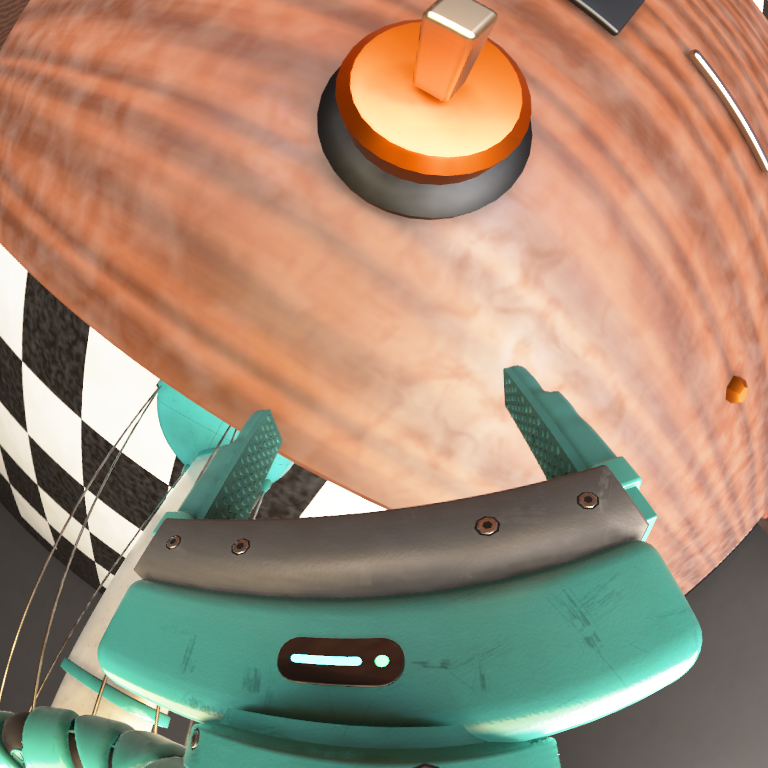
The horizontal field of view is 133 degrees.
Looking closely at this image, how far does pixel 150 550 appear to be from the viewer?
6.0cm

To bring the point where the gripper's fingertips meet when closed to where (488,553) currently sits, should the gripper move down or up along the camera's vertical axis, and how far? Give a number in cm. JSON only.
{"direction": "down", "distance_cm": 1.8}

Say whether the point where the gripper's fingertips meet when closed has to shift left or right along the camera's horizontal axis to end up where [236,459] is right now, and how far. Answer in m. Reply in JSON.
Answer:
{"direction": "left", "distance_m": 0.058}

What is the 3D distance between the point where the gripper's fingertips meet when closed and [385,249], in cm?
11.1

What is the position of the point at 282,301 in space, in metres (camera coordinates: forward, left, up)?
(0.218, 0.071, 0.058)

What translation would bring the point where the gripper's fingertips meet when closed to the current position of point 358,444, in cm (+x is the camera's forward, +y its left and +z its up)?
(11.2, 2.2, -3.8)

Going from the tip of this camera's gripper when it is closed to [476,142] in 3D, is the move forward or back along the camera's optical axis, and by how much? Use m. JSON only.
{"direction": "back", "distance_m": 0.031}

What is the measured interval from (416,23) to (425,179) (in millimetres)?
92

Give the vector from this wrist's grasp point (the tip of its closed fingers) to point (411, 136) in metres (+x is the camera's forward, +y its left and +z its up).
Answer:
(-0.031, -0.012, 0.124)

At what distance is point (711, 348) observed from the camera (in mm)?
220

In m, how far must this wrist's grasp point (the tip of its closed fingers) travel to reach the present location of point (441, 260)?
0.113

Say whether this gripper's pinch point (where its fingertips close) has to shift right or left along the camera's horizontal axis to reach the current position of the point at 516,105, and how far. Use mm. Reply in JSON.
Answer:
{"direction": "right", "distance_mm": 63}

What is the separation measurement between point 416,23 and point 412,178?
9.2 cm

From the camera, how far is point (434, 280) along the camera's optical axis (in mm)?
211

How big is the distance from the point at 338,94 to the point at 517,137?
9.0 cm

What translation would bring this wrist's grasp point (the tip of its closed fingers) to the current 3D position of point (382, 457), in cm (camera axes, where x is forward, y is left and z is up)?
(11.7, 0.2, -5.0)

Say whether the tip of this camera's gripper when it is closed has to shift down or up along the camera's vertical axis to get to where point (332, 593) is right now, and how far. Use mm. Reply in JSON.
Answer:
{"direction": "down", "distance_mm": 25}

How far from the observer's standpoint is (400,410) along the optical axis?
0.251 meters

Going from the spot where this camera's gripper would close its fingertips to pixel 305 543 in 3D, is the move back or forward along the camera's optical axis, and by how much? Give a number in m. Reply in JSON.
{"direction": "back", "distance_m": 0.093}

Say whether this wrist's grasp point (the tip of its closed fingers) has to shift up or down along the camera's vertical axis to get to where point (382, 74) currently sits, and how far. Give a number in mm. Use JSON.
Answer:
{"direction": "up", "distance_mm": 157}
